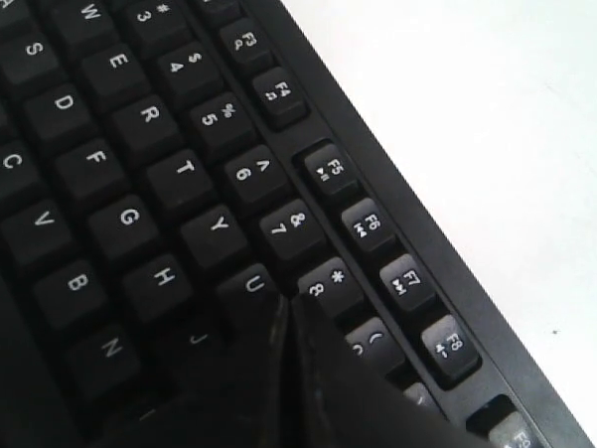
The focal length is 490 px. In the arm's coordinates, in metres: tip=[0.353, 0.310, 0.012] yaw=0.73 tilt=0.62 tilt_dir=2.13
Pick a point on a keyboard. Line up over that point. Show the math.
Keyboard: pixel (143, 128)
Where the gripper would land: (285, 355)
Offset right in the image ≈ -0.040 m
Offset up in the image ≈ 0.060 m
Image right, in the arm's axes = (cos(yaw), sin(yaw)) = (cos(0.73), sin(0.73)) = (0.745, 0.667)
Image up, in the arm's axes = (-sin(yaw), cos(yaw)) = (-0.667, 0.745)
Move = offset right × image right + offset up × image up = -0.040 × (0.745, 0.667) + 0.060 × (-0.667, 0.745) = (-0.070, 0.018) m
New position = tip + move = (0.353, 0.310) + (-0.070, 0.018) = (0.283, 0.328) m
Distance to move = √((-0.070)² + 0.018²) = 0.072 m
Lined up already (within 0.02 m)? 0.072 ≥ 0.02, so no
